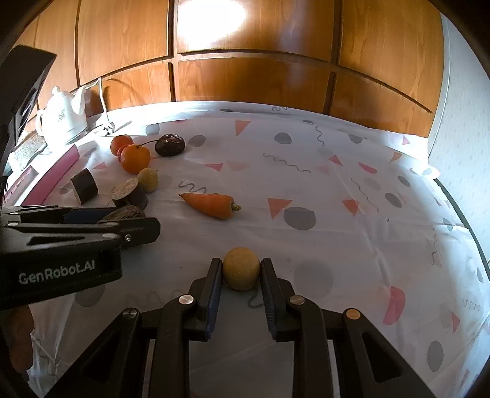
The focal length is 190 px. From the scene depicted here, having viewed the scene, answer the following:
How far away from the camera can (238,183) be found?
0.202 meters

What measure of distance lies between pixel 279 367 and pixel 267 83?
18.73 inches

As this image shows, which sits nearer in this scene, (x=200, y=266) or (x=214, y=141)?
(x=200, y=266)

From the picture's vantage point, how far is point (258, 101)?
1.273 feet

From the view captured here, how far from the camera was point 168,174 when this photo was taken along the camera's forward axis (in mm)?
210

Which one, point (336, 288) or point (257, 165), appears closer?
point (336, 288)

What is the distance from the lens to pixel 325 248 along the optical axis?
0.459 ft

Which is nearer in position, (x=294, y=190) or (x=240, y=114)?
(x=294, y=190)

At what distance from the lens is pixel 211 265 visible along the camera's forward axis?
0.110 meters

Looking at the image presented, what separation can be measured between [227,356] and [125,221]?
0.099 metres

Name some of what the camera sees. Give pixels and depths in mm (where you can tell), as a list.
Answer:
- white kettle (63, 118)
- small yellow round fruit (241, 268): 106 mm
- wooden wall panels (245, 61): 324 mm

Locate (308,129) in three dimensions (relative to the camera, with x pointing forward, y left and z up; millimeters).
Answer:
(280, -113, 142)

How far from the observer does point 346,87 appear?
0.321 meters

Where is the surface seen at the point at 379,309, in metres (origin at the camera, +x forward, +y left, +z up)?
(0.098, -0.103, -0.070)

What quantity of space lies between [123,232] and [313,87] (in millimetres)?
460

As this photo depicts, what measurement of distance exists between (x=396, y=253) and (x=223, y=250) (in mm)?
163

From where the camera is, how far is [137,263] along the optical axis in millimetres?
122

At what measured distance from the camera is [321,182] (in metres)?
0.210
